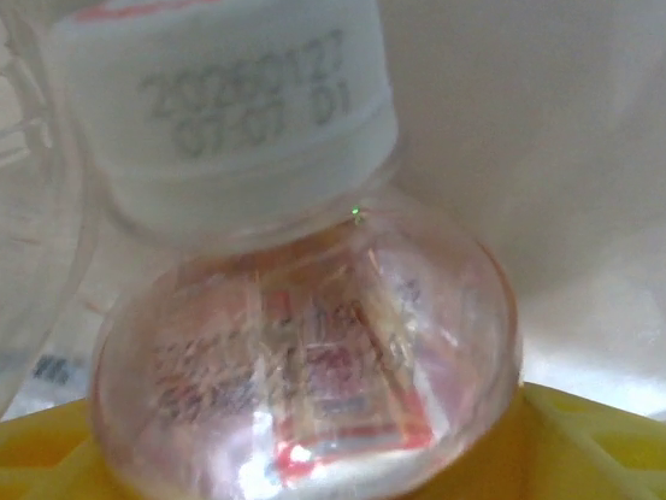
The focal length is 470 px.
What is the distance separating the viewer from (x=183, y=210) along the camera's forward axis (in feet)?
0.259

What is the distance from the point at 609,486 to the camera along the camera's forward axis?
2.34 inches

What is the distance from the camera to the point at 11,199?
0.284 feet

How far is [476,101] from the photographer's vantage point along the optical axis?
7.6 centimetres

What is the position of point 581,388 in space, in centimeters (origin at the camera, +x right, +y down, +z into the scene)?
(6.7, 3.7, 12.8)

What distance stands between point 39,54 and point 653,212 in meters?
0.111

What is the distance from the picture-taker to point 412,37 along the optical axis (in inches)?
2.74

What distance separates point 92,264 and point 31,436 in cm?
3.6

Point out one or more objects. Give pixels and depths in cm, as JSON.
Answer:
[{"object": "red-labelled bottle", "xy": [312, 368], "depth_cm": 7.4}]

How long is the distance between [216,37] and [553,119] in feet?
0.182

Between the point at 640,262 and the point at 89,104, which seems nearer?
the point at 89,104

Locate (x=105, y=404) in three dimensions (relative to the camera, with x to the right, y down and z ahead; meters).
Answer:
(-0.038, 0.026, 0.080)

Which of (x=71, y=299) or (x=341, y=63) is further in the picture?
(x=71, y=299)

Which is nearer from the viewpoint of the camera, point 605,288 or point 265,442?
point 265,442

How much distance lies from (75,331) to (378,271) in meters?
0.074

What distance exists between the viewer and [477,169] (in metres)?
0.084

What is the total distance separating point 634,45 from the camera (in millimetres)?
71

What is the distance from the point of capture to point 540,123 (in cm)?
7.9
